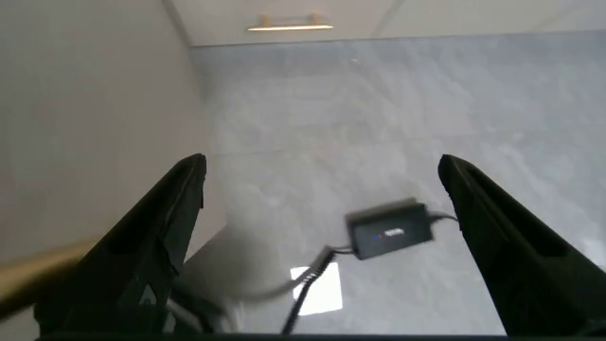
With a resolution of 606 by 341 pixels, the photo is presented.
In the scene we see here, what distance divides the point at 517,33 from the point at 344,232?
28.16 inches

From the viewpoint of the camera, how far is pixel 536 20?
774 millimetres

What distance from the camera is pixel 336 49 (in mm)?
841

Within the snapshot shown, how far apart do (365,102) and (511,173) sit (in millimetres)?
460

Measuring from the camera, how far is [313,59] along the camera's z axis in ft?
2.720

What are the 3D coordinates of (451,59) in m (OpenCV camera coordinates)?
(0.431, -0.316, 0.885)

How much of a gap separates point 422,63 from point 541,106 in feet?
1.238

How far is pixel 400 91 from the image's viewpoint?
33.49 inches

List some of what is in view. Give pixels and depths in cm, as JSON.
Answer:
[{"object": "black adapter", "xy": [388, 227], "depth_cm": 74.8}]

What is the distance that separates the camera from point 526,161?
868mm

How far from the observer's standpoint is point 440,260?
2.631 feet

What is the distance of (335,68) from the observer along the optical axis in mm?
834

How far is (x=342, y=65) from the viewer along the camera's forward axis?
837 mm

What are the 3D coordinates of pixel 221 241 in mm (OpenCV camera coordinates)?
(-198, 177, 761)

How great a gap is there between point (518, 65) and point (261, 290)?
96.9 cm
